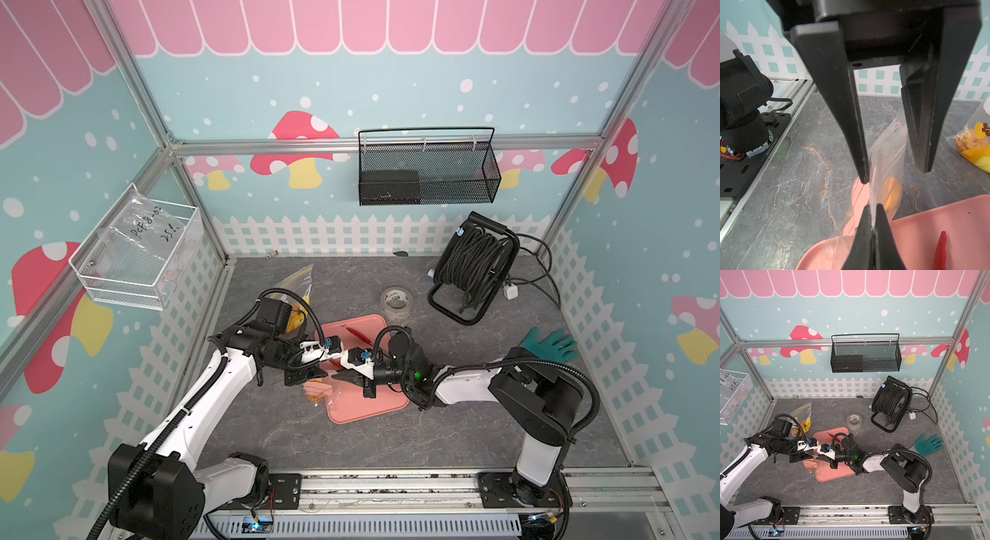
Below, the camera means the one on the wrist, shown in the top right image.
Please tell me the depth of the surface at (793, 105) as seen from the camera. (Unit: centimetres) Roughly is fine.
roughly 43cm
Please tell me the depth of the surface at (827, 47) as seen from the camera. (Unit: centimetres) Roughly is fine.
roughly 6cm
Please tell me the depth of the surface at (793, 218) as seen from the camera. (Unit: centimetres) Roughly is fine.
roughly 22cm
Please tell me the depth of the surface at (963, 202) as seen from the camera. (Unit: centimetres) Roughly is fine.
roughly 21cm
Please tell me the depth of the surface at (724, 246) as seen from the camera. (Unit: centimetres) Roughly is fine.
roughly 21cm
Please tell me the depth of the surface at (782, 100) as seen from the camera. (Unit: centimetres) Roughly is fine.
roughly 37cm
